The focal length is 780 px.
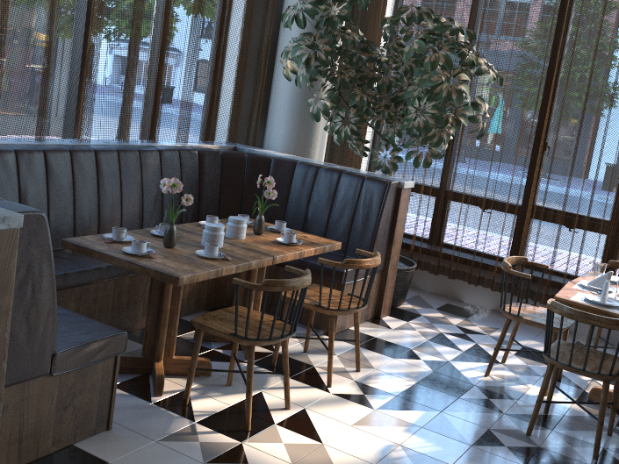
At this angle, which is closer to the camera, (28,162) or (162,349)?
(162,349)

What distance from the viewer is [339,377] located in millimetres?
5024

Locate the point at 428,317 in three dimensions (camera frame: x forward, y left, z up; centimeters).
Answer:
(665, -102, -73)

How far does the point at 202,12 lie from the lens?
6967mm

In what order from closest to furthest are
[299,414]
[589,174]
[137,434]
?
[137,434]
[299,414]
[589,174]

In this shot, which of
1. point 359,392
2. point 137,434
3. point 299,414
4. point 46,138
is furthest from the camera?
point 46,138

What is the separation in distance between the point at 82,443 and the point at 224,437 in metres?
0.68

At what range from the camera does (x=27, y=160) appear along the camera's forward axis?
4.89 m

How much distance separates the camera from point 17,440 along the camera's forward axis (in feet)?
11.3

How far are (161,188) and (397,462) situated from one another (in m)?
1.99

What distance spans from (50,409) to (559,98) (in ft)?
15.8

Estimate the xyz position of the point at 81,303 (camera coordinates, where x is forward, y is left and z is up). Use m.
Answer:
(4.85, 1.39, -0.44)

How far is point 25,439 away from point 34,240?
90 cm

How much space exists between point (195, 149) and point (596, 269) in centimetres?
321

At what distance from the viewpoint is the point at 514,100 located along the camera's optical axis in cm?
679

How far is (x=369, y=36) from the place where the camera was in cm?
740

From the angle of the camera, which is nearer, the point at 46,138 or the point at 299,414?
the point at 299,414

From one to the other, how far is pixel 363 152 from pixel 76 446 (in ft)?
13.1

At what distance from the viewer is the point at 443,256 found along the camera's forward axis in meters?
7.29

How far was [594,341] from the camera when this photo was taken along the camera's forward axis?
241 inches

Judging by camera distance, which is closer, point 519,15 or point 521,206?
point 519,15

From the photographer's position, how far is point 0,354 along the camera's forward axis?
3177 millimetres

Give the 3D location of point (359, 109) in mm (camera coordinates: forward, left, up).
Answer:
(6367, -413, 1014)
